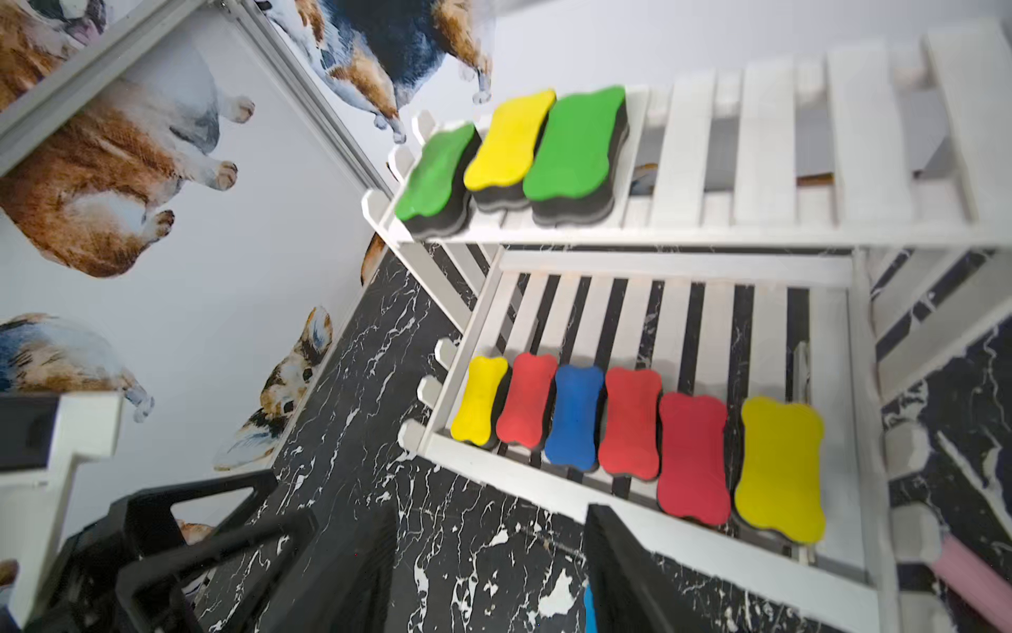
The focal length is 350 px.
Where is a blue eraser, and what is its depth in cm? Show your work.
Location: (571, 449)
Edge pixels: (553, 415), (597, 420)
Apparent size = √((597 - 553)² + (420 - 415)²) = 44 px
True size ≈ 3.1 cm
Depth = focal length × true size / apparent size = 350 × 3.1 / 44 = 24.7 cm
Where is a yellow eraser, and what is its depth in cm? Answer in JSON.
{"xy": [778, 502], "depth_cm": 19.2}
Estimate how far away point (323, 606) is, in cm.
6.0
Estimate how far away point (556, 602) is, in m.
0.33
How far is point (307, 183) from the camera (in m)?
0.65
